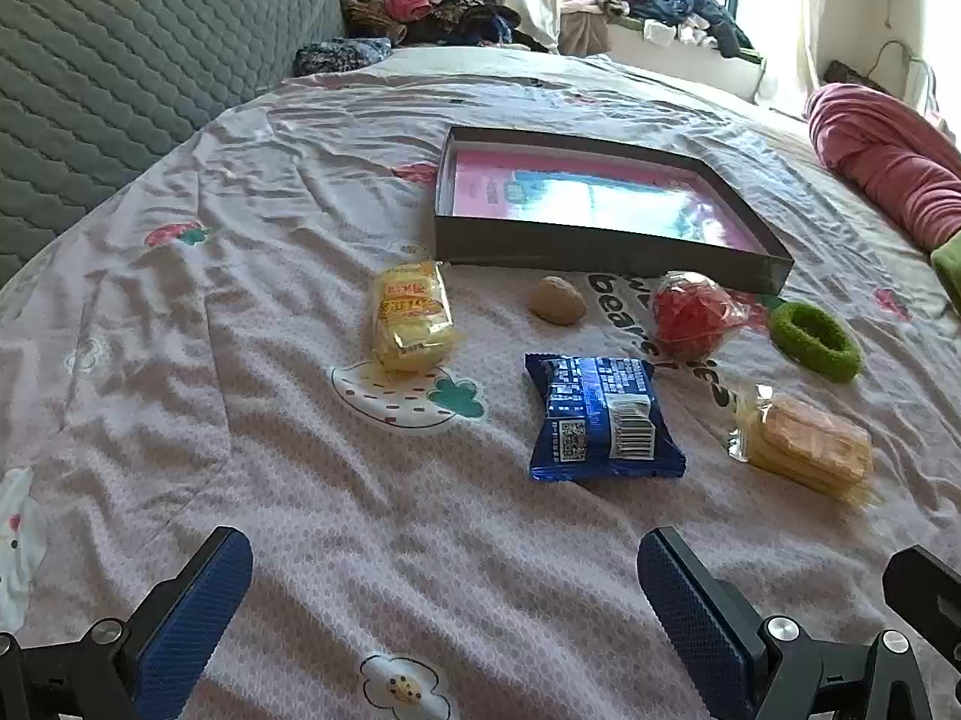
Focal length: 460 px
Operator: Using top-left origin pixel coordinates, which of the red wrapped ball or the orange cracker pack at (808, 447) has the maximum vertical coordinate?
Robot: the orange cracker pack
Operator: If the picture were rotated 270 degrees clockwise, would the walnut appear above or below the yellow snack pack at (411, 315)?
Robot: above
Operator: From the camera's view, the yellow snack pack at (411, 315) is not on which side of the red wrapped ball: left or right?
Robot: right
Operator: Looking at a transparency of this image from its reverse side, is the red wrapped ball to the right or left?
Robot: left
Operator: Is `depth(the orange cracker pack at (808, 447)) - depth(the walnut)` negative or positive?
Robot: negative
